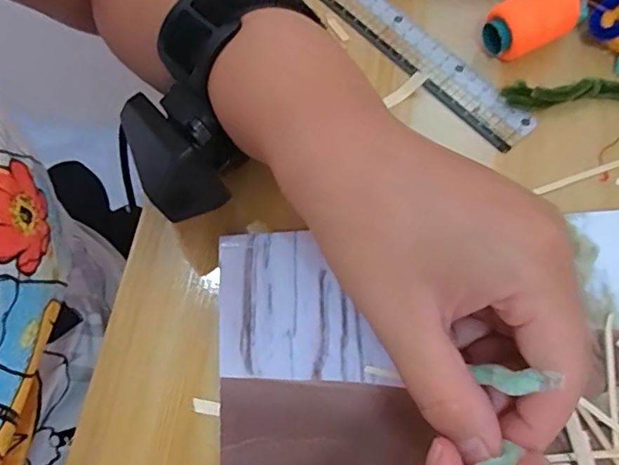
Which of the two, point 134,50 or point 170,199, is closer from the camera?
point 170,199

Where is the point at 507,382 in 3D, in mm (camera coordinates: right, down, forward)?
(63, 48, 163)

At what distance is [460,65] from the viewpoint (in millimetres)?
310

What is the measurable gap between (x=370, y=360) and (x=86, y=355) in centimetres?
15.3

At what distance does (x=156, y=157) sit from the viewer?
249 millimetres

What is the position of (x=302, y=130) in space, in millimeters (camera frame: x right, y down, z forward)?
(-2, -36, 192)

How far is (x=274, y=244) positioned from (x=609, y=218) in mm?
167

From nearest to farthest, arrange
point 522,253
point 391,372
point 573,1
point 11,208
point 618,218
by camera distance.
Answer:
point 522,253 < point 11,208 < point 391,372 < point 618,218 < point 573,1

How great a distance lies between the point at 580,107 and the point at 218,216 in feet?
0.683

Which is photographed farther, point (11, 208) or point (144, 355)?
point (144, 355)

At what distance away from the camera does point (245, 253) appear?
25.9 centimetres

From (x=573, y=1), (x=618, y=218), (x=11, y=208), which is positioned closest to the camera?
(x=11, y=208)

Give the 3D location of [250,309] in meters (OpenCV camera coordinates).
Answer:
(-0.027, 0.036, 0.249)

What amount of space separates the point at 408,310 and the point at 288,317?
9.3cm

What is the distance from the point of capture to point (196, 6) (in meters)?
0.228

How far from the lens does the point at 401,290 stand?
0.165 metres

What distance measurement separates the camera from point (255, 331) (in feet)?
0.806

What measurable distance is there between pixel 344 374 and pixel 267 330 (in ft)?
0.135

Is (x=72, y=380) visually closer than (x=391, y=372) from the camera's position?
No

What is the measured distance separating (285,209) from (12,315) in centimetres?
12.6

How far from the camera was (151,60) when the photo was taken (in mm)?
285

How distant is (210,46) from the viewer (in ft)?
0.736

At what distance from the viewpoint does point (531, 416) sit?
0.528 ft
